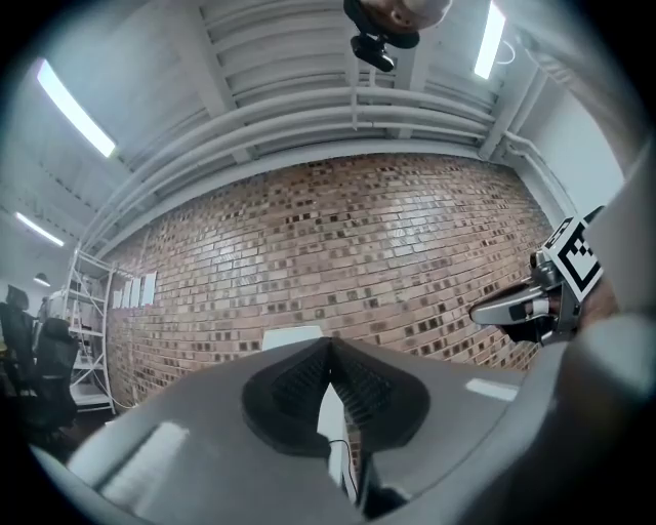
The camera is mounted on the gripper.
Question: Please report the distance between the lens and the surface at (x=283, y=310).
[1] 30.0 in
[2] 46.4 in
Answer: [1]

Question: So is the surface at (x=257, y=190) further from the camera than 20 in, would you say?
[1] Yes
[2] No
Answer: [1]

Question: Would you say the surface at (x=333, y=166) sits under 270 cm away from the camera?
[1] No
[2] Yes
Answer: [2]

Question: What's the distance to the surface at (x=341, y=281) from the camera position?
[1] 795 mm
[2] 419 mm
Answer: [1]

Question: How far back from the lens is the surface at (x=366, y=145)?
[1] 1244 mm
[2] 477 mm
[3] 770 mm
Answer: [1]

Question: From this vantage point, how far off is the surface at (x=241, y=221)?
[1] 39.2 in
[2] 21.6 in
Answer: [1]

